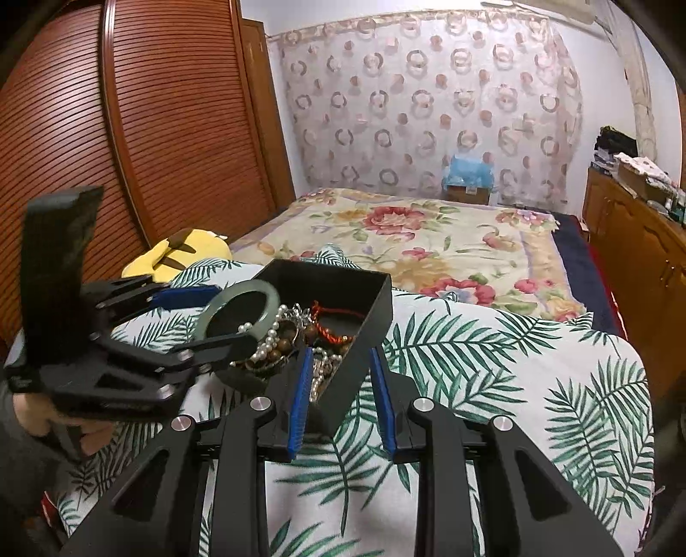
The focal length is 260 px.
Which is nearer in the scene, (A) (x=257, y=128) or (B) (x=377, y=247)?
(B) (x=377, y=247)

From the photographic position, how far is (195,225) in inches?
37.05

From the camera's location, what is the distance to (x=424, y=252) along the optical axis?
0.860 m

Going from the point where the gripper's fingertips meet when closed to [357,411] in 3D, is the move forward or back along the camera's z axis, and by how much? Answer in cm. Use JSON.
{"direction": "forward", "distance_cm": 5.5}

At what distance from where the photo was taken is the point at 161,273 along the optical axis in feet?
1.955

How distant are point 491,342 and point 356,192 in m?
1.310

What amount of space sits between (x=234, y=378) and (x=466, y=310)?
217 mm

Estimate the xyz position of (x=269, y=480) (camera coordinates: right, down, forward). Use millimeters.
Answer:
(-51, 135, 146)

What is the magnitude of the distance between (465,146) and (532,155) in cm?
51.0

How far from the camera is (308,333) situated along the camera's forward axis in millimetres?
228

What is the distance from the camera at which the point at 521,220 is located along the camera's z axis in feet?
3.157

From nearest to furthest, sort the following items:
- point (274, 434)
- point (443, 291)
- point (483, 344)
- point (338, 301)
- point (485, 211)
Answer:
point (274, 434) < point (483, 344) < point (338, 301) < point (443, 291) < point (485, 211)

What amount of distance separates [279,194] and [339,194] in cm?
34.5

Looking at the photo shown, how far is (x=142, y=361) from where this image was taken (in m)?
0.101

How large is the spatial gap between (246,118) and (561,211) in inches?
84.31

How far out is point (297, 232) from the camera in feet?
3.516

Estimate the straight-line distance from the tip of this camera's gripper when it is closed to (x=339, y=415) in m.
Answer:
0.065

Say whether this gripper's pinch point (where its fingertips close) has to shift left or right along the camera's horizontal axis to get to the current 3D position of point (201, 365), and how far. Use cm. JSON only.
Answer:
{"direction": "left", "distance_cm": 7.5}

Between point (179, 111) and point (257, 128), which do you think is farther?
point (257, 128)

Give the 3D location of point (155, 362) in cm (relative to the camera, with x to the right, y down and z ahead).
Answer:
(-9.2, 3.6, 10.3)

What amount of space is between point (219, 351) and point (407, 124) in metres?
2.007

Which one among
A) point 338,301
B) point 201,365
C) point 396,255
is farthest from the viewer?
point 396,255

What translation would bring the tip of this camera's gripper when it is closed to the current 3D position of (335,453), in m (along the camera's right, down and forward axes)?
(-0.006, 0.078, 0.030)

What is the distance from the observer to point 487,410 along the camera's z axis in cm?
16.1

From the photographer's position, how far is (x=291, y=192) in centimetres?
222.6

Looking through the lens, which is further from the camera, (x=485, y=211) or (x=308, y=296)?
(x=485, y=211)

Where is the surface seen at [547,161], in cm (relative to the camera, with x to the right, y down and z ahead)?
(143.4, -89.4, 126.5)
